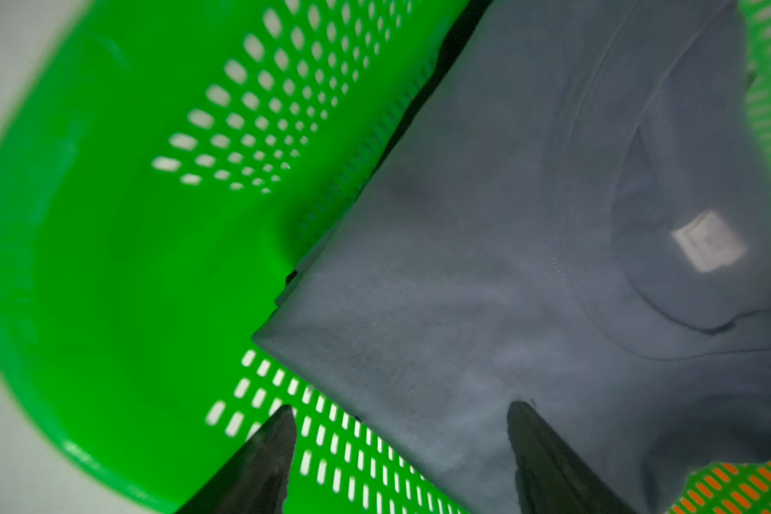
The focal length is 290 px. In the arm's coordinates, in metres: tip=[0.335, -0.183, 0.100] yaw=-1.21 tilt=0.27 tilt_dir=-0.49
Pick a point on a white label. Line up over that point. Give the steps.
White label: pixel (712, 247)
Spot straight below the gripper: (389, 344)
Error right in the picture ≈ 0.163 m
Error up in the picture ≈ 0.036 m
Picture right, in the arm's axes = (cos(yaw), sin(yaw)) = (cos(-1.21), sin(-1.21)) = (0.353, -0.936)
Picture up, in the arm's axes = (-sin(yaw), cos(yaw)) = (0.936, 0.353)
Move = error right × picture right + error up × picture up = 0.163 × (0.353, -0.936) + 0.036 × (0.936, 0.353) = (0.091, -0.140) m
New position = tip + move = (0.335, -0.183) + (0.091, -0.140) = (0.426, -0.323) m
Distance to move = √(0.091² + (-0.140)²) = 0.167 m
Lined up before the move (within 0.02 m)? 0.167 ≥ 0.02, so no
